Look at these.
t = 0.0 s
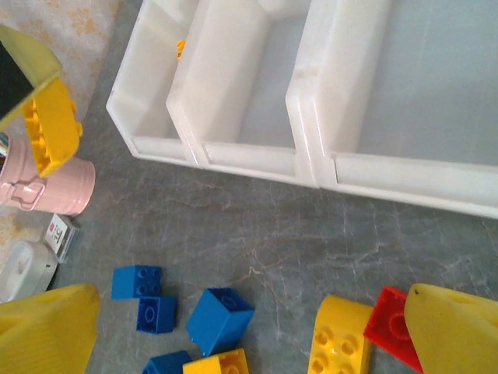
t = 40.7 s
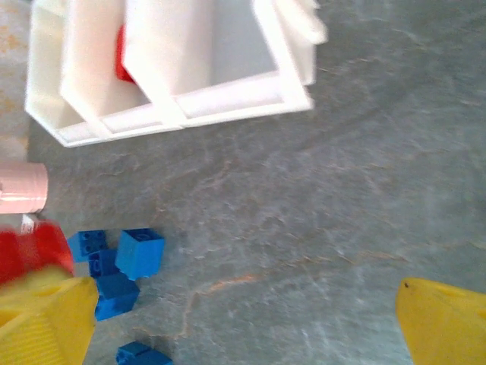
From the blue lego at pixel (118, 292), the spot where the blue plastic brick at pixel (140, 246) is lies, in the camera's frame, 34 millimetres right, 55 millimetres up and 29 millimetres back.
